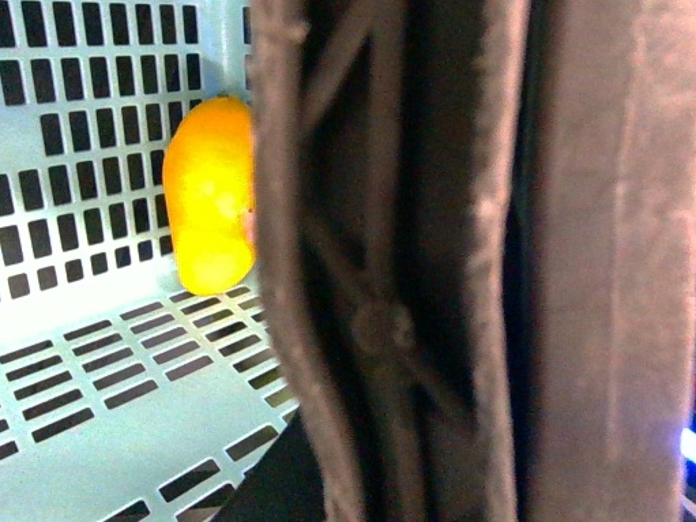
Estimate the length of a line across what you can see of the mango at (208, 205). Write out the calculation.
Actual size ≈ 10.9 cm
Opposite edges: (207, 100), (210, 295)
Size in pixels = √((210 − 207)² + (295 − 100)²) = 195 px
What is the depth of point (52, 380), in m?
0.27
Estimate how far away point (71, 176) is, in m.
0.28
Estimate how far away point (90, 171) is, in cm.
29.0
